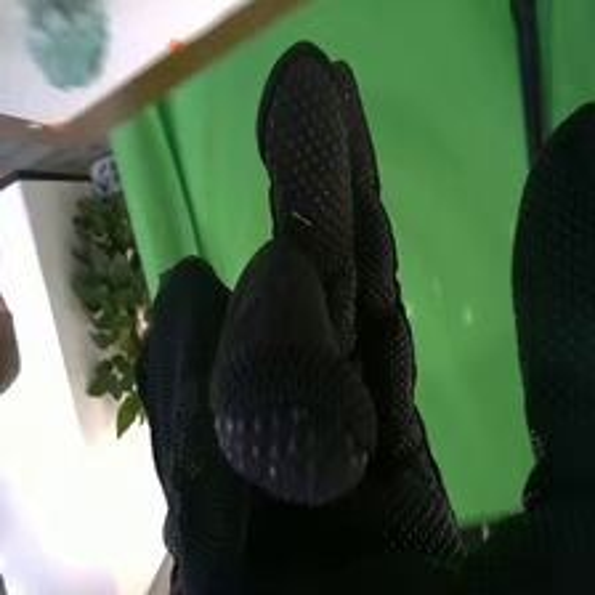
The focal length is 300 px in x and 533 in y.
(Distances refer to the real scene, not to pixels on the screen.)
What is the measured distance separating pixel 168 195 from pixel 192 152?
0.152m

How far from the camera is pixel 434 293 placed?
43.84 inches

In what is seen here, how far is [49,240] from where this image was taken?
7.657 ft

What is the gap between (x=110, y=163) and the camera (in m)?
2.503

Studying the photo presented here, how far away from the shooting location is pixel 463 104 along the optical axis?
101.5cm

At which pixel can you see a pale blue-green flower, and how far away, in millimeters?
[67, 41], 185 millimeters

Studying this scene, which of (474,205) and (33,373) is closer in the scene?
(474,205)

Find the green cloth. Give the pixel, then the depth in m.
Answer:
(452, 200), 1.065 m

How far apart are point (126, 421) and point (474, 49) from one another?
292.9 cm

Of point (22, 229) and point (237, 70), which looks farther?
point (22, 229)

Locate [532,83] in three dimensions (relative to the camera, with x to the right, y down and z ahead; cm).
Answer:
(23.8, -12.2, 30.4)

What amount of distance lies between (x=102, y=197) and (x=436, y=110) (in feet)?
8.667

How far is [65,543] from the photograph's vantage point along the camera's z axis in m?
2.437

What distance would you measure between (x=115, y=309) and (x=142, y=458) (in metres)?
0.871

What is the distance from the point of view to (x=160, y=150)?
4.127 ft

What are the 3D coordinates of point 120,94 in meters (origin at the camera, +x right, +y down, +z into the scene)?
(-0.173, -0.109, 0.286)

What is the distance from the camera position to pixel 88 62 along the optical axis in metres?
0.192

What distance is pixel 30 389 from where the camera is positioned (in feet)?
7.677

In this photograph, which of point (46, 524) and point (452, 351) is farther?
point (46, 524)
